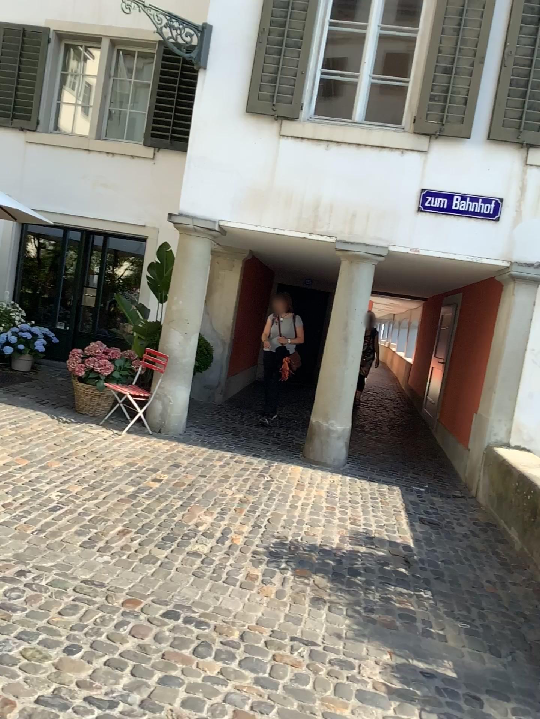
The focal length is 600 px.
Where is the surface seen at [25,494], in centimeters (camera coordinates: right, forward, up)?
(-160, 390, -89)

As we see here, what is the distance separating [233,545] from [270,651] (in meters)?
1.14

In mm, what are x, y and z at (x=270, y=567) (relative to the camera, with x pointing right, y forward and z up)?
(-7, 3496, -1227)

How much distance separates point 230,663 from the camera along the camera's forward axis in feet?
8.09

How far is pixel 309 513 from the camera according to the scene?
14.9 feet

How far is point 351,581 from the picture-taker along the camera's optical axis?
11.5 feet

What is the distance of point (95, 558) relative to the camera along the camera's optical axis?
3162 mm

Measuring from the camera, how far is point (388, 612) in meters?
3.21

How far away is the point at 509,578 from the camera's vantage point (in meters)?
4.01

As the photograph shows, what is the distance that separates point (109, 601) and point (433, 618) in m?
1.72

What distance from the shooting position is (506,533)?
483cm

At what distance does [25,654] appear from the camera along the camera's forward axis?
228 cm

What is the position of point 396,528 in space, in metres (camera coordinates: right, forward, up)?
(0.95, 4.56, -1.30)

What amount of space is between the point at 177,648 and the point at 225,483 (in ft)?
8.01

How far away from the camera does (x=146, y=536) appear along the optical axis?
11.7 feet
